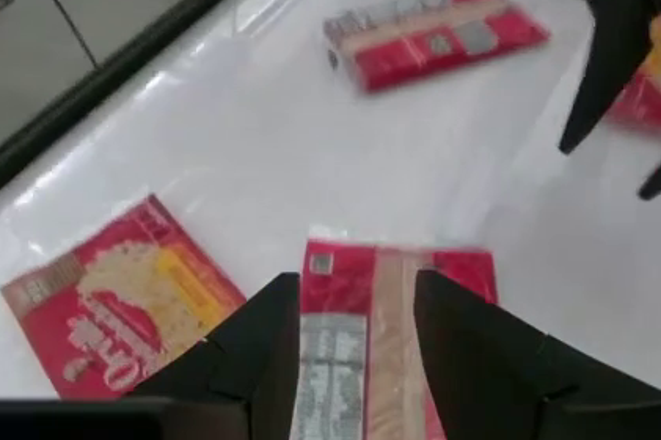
> Which way is the popcorn bag at [115, 308] from the hand, and how far along each of the hand's axes?
left: 0.119 m, down: 0.088 m, forward: 0.146 m
